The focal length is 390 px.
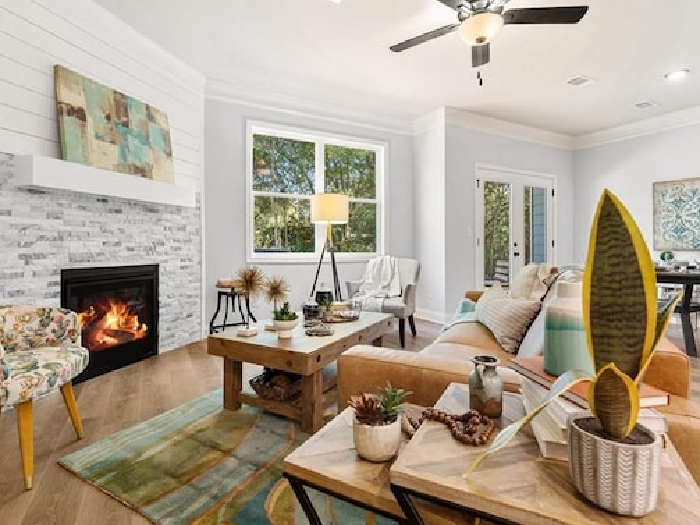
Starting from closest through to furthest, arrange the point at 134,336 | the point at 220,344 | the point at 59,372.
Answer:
the point at 59,372, the point at 220,344, the point at 134,336

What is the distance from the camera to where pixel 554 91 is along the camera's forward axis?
4.41m

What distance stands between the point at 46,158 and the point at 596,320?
3.00m

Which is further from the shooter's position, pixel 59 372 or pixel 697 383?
pixel 697 383

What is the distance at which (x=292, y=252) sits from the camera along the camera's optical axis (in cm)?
477

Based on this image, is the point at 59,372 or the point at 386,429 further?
the point at 59,372

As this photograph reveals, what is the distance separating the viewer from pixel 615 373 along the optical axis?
65 cm

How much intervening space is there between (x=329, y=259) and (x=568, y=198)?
4.10m

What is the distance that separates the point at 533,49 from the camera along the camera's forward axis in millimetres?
3454

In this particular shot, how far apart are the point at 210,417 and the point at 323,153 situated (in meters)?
3.54

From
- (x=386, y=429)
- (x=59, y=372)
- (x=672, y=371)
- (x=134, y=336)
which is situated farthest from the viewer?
(x=134, y=336)

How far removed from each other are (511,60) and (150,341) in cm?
418

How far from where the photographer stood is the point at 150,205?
342 cm

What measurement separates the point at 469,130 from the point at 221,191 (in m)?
3.31

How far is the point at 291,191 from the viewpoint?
477cm

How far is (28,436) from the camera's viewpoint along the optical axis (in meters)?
1.60

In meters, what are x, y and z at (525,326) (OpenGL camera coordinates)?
(0.98, -0.36, -2.21)

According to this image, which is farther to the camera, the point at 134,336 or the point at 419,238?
the point at 419,238

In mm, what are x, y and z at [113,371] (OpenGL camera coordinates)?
(-1846, -845, -3055)

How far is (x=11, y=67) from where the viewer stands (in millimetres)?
2373

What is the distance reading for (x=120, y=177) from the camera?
2918 millimetres

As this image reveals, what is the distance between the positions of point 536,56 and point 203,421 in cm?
399

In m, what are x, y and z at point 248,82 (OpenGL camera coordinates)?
(-1.08, 1.91, -4.14)
